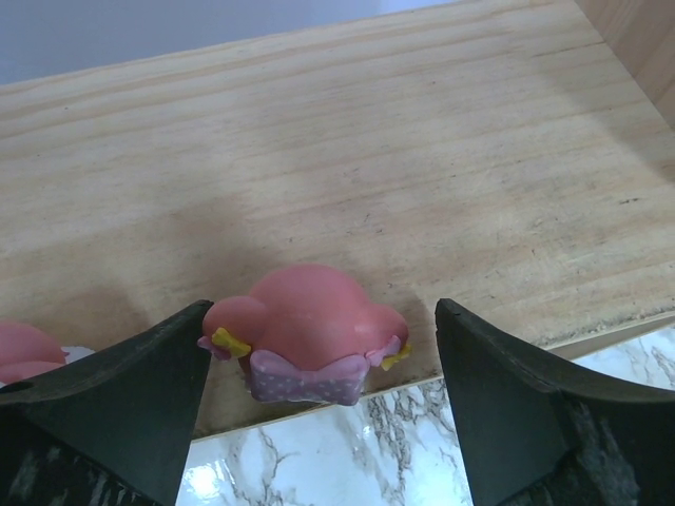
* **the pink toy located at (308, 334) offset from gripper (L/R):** left by 0.2 cm
